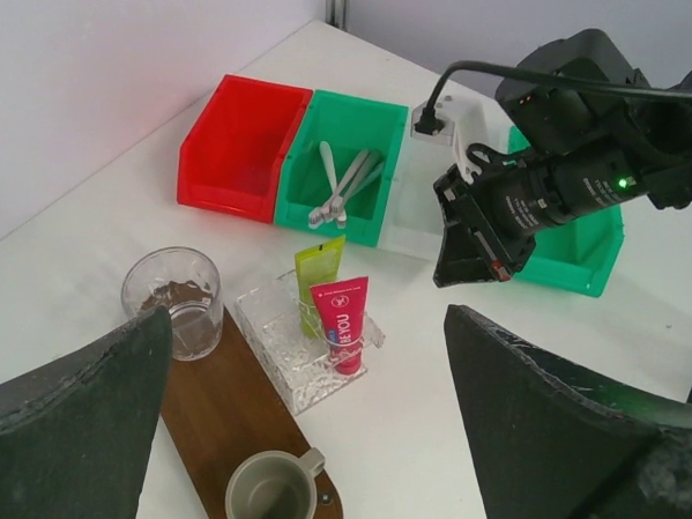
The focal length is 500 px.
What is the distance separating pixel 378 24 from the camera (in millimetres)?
846

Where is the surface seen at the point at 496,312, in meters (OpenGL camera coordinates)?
(0.162, -0.058, -0.551)

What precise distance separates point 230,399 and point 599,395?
0.416m

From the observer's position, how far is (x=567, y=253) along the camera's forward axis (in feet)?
1.959

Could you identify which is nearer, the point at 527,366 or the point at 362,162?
the point at 527,366

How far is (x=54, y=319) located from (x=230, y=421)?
0.235 metres

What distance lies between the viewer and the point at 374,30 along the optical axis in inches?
33.85

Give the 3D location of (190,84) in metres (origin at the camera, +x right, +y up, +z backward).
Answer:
(-0.221, 0.247, -0.686)

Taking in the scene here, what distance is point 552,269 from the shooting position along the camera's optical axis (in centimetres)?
53.8

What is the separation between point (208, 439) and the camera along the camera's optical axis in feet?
1.424

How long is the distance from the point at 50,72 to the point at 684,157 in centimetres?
57.1

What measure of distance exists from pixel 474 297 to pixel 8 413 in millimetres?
527

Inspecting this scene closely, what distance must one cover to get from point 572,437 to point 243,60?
77.4 cm

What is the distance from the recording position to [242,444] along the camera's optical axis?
435 mm

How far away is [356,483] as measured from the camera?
0.447 m

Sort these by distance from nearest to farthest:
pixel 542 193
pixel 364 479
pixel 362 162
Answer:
1. pixel 542 193
2. pixel 364 479
3. pixel 362 162

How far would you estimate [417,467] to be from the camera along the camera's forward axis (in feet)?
1.507

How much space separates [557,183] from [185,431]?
1.208 feet

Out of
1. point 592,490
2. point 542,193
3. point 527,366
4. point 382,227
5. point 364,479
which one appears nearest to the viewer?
point 592,490

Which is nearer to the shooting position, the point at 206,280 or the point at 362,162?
the point at 206,280

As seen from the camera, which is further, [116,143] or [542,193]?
[116,143]

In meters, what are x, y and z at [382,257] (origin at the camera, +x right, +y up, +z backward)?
(0.042, 0.003, -0.584)

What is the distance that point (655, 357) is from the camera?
0.535 meters
